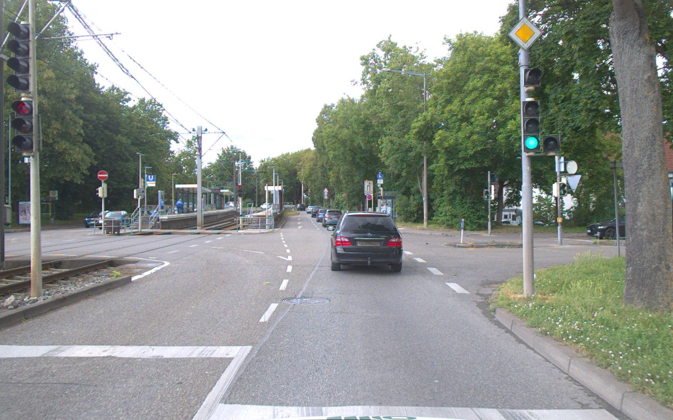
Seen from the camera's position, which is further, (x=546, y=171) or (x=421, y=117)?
(x=421, y=117)

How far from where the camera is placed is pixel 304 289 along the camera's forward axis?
1111 cm

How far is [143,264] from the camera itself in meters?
15.2

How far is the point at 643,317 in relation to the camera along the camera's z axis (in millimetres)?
6434

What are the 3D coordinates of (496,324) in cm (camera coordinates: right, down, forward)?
(214, 156, 785)

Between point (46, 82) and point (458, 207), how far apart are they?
4262 centimetres

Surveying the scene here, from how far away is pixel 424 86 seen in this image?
136 feet

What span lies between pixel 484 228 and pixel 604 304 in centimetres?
3255

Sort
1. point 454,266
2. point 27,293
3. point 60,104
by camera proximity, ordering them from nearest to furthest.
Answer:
point 27,293 → point 454,266 → point 60,104

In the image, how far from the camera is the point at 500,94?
3598 centimetres

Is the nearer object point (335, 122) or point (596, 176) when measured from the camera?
point (596, 176)

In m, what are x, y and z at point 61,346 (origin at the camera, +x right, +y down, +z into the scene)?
(-3.18, 1.51, 6.42)

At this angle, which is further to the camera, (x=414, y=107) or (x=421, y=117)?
(x=414, y=107)

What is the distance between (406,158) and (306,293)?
3476 cm

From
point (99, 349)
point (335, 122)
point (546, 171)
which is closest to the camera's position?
point (99, 349)

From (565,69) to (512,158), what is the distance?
24.8 meters

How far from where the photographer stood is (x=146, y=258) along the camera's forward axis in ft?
54.4

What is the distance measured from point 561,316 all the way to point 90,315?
656 centimetres

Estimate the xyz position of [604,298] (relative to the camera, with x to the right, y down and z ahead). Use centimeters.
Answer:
(356, 118, 768)

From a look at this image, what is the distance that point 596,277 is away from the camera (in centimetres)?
1102

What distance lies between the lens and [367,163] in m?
60.9

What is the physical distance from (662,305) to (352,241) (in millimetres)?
7234

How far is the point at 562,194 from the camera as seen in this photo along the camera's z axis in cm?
2570
